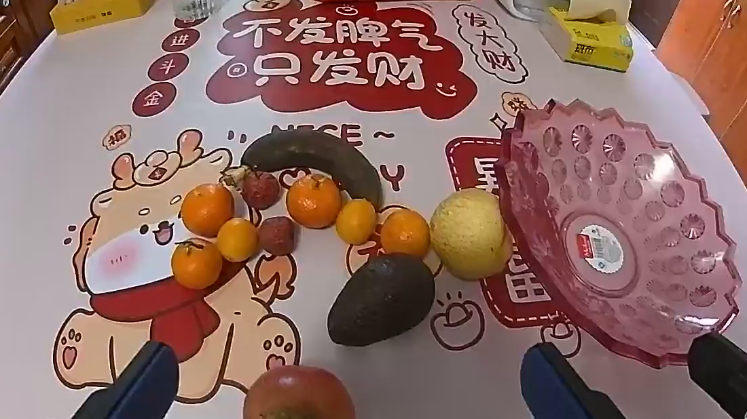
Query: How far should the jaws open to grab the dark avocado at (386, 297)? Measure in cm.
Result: 5 cm.
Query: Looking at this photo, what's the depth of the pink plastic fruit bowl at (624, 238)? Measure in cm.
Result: 36 cm.
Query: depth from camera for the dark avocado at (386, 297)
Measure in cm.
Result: 27 cm.
